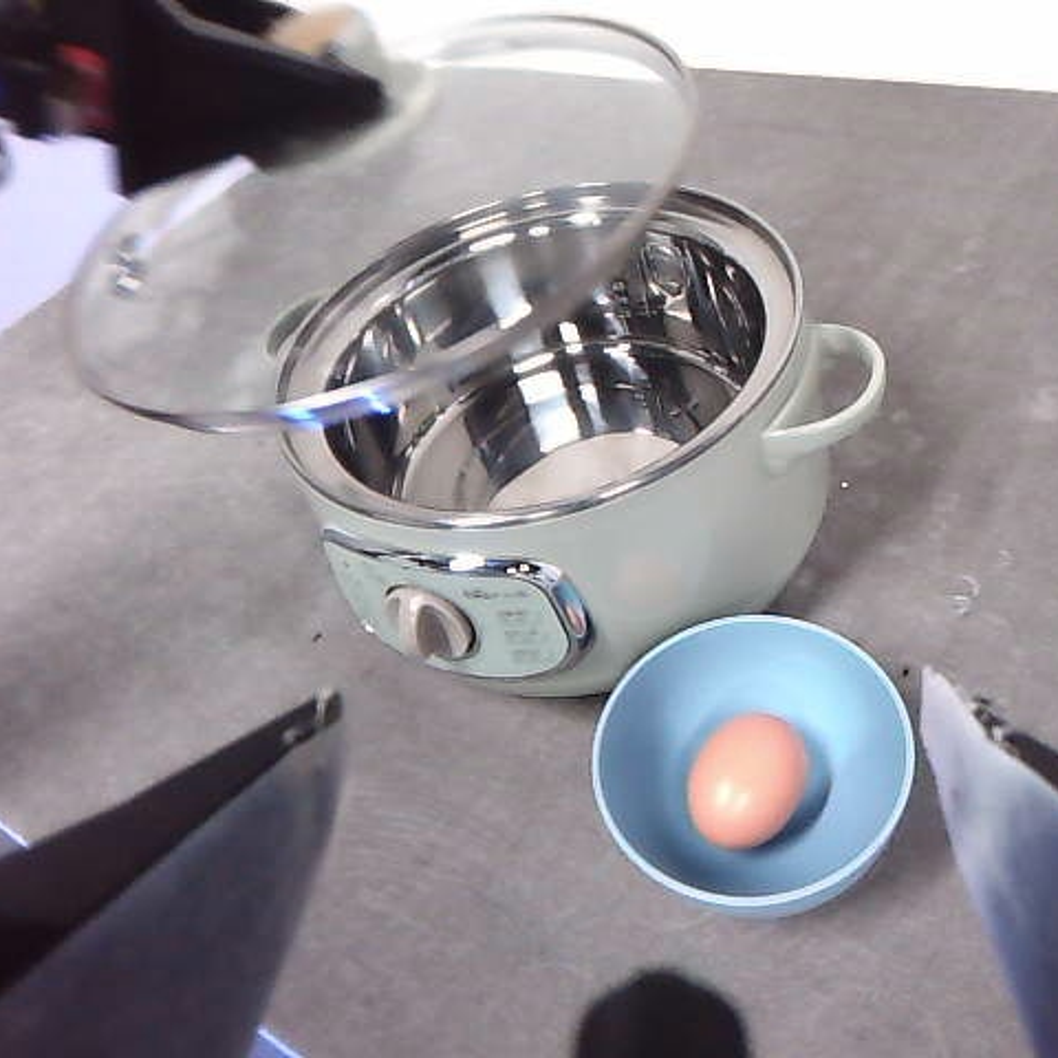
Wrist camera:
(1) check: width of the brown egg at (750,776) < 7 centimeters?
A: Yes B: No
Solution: A
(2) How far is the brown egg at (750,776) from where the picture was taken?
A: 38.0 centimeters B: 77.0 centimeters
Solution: A
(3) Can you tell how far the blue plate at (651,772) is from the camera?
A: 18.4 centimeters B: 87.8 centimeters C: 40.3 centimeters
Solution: C
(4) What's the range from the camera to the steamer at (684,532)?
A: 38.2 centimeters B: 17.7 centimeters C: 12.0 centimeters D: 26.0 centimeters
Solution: A
